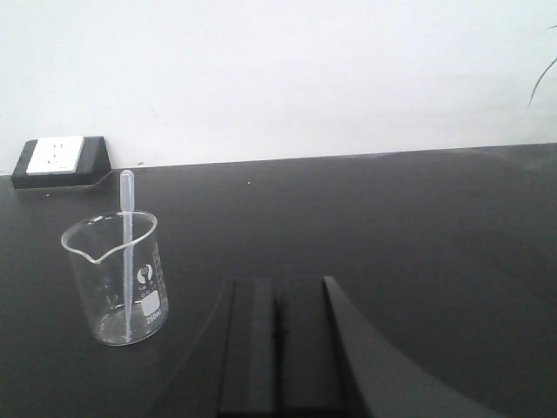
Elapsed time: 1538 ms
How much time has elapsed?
The elapsed time is 1538 ms.
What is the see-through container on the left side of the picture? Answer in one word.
Beaker
In terms of distance to the camera, which is greater: the socket at pixel x=60, y=160 or the point at x=394, y=316?
socket at pixel x=60, y=160
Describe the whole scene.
A dark, mostly empty tabletop stretches back to a plain white wall. A clear beaker holding a slender rod stands on the left, and a black block with a white plate on its face is behind it at the back edge. Dark gripper fingers reach in from the bottom of the view.
Find which of the point at x=13, y=77 and the point at x=540, y=308 lies farther from the camera.
point at x=13, y=77
How far away does the point at pixel x=541, y=77 sit from the point where this was shot in cm?
81.5
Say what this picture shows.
A clear beaker with a rod standing in it sits on a black tabletop in front of a white wall.
Please tell me the depth of the point at x=348, y=70 as seen from the camera. Measure in cm.
80.0
